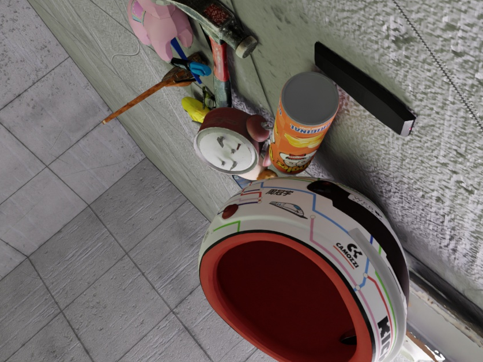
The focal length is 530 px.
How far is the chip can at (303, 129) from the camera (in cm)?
65.2
